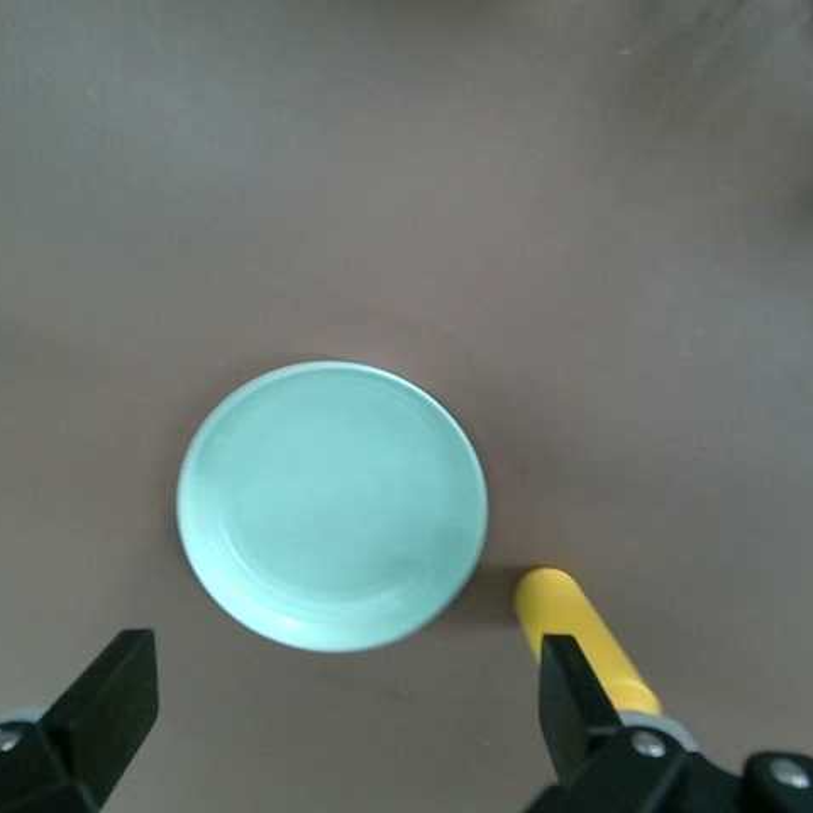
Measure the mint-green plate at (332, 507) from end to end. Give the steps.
Physical size ≈ 20.3 cm
Opposite edges: (178, 507), (486, 507)
Size in pixels = 486 - 178 = 308 px
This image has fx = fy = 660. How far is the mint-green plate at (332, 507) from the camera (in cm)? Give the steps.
Depth = focal length × physical size / size in pixels = 660 × 20.3 / 308 = 43.5 cm
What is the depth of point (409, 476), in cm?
44.8
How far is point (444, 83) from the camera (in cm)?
39.7
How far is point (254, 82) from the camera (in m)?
0.39
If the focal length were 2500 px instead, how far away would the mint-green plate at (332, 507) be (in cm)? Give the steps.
Depth = focal length × physical size / size in pixels = 2500 × 20.3 / 308 = 164.8 cm
